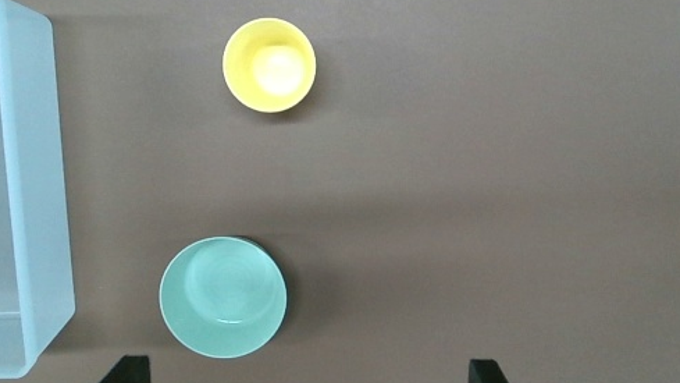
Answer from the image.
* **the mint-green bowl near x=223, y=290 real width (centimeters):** 12.0
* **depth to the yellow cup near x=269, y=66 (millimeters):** 519
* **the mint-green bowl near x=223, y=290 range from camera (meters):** 0.556
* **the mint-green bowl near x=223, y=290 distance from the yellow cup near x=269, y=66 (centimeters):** 23.3
